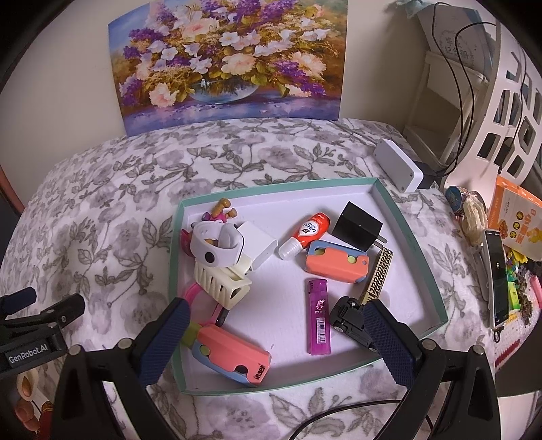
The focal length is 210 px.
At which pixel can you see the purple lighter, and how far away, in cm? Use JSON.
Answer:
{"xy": [317, 316], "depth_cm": 19.5}

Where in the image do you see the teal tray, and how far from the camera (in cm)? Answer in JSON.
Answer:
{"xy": [412, 244], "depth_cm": 23.2}

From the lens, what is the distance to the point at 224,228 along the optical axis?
21.0 cm

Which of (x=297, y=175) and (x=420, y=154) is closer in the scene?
(x=297, y=175)

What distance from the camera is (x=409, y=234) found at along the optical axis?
23.6 centimetres

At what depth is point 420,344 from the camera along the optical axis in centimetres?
6.0

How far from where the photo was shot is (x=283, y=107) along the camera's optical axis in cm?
43.0

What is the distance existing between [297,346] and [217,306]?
89 mm

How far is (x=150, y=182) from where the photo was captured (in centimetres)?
32.4

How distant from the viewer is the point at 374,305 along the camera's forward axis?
0.091 meters

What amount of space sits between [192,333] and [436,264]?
32.5 centimetres

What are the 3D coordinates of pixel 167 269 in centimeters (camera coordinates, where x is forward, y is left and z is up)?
(23.5, 13.4, -3.9)

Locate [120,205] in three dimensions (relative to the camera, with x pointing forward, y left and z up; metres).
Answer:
(0.297, 0.278, 0.060)

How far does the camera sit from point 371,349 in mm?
175

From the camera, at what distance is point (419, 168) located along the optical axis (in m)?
0.303

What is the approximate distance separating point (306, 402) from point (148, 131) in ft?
2.182

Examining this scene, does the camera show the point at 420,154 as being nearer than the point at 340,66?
No

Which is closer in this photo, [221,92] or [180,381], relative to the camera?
[180,381]

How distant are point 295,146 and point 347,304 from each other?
303mm
